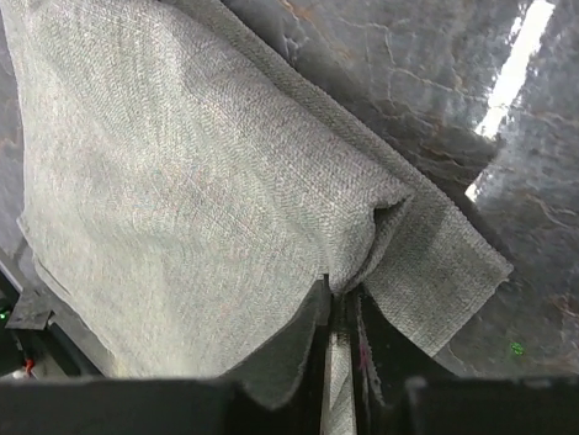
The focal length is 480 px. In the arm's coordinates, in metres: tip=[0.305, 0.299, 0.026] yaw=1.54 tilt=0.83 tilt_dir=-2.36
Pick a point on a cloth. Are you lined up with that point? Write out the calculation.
Cloth: at (202, 181)
Spot straight below the gripper: (340, 292)
Gap right in the image ≈ -0.073 m
Gap up in the image ≈ 0.023 m
Image right, in the arm's axes = (cos(yaw), sin(yaw)) = (cos(1.54), sin(1.54)) = (0.031, 1.000)
Image up, in the arm's axes = (-sin(yaw), cos(yaw)) = (-1.000, 0.031)
Move = gap right * image right + gap up * image up = -0.073 * (0.031, 1.000) + 0.023 * (-1.000, 0.031) = (-0.025, -0.072) m
Goal = tip + move = (0.305, 0.299) + (-0.025, -0.072) = (0.280, 0.227) m
Distance to move = sqrt((-0.025)^2 + (-0.072)^2) = 0.076 m
Lined up (within 0.02 m)? 0.076 >= 0.02, so no
